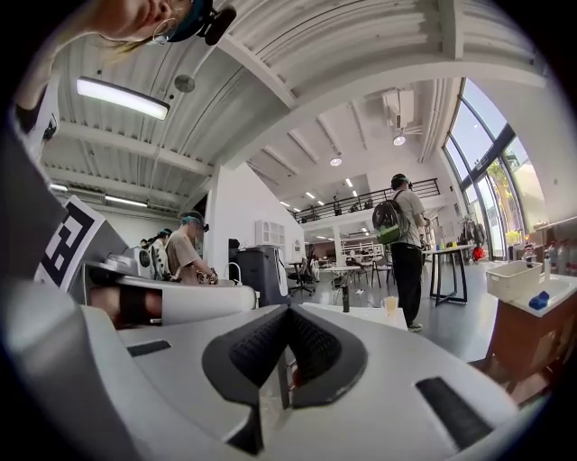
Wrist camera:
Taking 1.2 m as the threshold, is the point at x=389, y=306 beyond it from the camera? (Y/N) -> N
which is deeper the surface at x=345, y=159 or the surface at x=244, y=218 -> surface at x=345, y=159
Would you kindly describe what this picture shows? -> A fisheye view from a gripper shows a large white workshop-like room with high ceilings, tall windows, tables and several people, one of them standing with a backpack.
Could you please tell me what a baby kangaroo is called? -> A baby kangaroo is called a joey.
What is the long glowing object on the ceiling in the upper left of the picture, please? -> It is a ceiling light.
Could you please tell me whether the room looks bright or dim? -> Bright and well lit.
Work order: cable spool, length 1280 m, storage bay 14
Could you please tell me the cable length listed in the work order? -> The listed cable length is 1280 m.
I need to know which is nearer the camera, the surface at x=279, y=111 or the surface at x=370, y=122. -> surface at x=279, y=111
